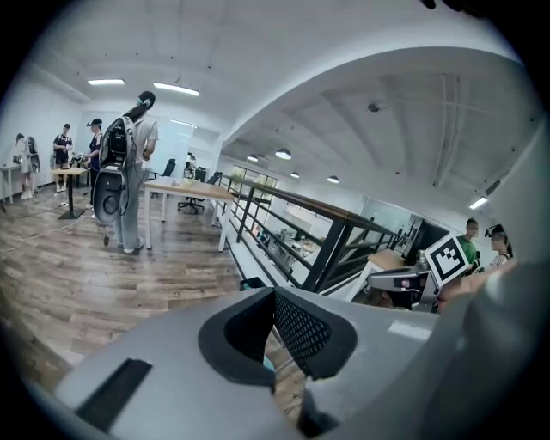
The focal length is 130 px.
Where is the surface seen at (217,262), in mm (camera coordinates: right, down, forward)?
(-689, 504, 1457)

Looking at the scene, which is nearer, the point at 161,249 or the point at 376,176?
the point at 161,249

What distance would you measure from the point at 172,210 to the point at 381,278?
3.373 meters

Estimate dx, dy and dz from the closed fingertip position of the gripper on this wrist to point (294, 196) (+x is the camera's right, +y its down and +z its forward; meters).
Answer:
(0.144, -0.246, 0.890)

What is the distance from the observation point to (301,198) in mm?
934

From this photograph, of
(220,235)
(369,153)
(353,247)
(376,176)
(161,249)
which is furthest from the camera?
(376,176)

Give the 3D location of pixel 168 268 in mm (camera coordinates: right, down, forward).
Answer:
(-1078, 485, 1063)

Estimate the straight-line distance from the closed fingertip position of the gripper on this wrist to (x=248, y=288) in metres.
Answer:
0.929

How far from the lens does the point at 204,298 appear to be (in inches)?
36.87

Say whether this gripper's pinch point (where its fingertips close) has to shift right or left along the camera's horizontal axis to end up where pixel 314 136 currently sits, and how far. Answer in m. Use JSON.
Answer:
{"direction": "right", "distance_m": 1.493}

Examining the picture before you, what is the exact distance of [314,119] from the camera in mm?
3333

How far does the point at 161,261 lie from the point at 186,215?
1.608 m

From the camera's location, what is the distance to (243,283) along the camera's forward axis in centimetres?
93.9

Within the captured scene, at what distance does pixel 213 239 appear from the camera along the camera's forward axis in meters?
1.937

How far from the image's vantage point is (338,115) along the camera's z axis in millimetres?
2785

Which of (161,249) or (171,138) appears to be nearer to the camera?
(161,249)

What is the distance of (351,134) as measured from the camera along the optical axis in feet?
11.122

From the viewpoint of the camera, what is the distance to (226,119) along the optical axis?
12.132ft

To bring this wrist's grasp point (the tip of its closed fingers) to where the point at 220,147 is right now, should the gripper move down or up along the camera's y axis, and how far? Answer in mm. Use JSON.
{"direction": "up", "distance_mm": 2647}

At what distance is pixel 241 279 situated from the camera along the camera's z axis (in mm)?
1323

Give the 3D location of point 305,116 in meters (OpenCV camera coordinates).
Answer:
(0.949, -3.251, 3.340)

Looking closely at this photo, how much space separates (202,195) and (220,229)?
1.167m

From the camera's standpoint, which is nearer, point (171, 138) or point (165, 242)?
point (165, 242)

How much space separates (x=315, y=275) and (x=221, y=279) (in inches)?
38.11

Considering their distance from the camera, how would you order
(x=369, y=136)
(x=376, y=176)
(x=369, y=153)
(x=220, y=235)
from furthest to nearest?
(x=376, y=176) → (x=369, y=153) → (x=369, y=136) → (x=220, y=235)

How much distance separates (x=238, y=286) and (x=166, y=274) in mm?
730

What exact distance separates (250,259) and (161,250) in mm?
1116
